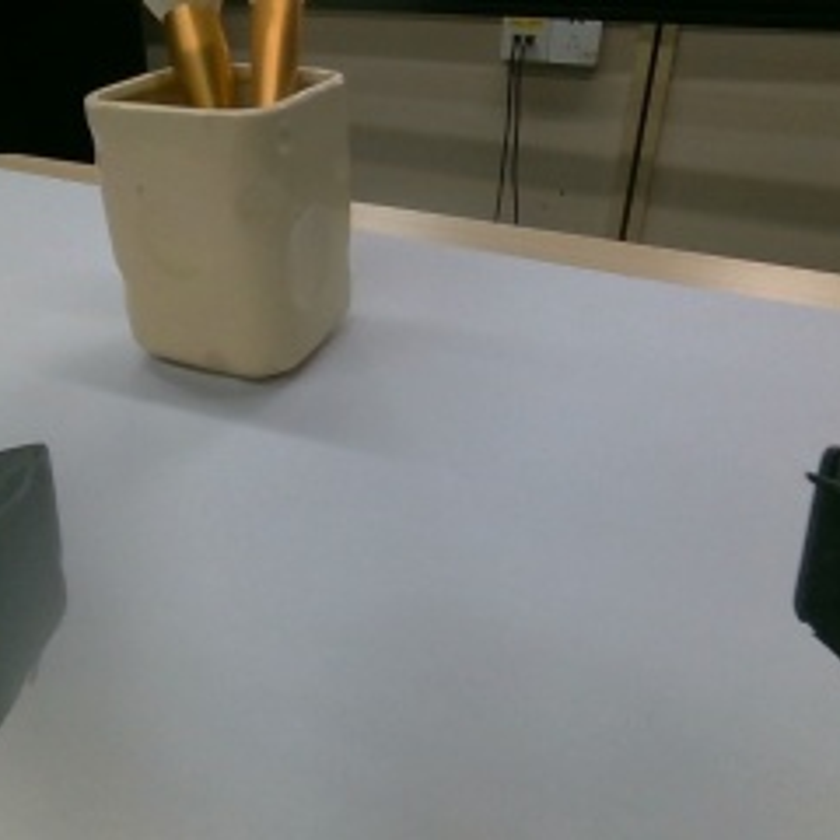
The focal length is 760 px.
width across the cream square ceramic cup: 3.7 inches
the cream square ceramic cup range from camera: 10.3 inches
